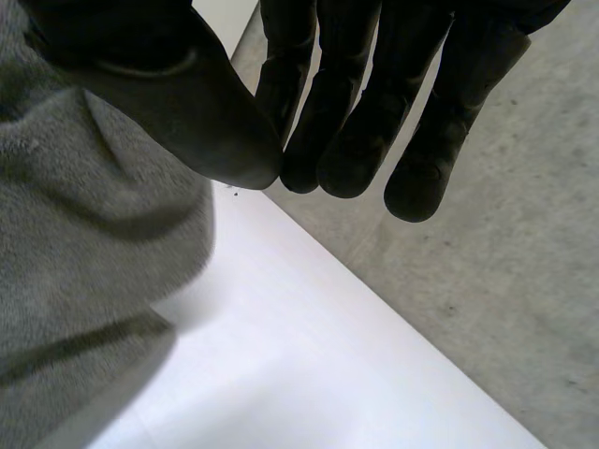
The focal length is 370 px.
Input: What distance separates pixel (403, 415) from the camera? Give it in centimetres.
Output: 46.1
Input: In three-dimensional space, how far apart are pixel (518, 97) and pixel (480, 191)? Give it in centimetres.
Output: 16.5
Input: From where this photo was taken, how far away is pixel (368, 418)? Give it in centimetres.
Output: 42.4
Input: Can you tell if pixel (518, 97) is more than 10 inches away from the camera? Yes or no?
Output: Yes
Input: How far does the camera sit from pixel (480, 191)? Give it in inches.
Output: 25.5
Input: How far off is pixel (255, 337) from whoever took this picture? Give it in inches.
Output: 17.2
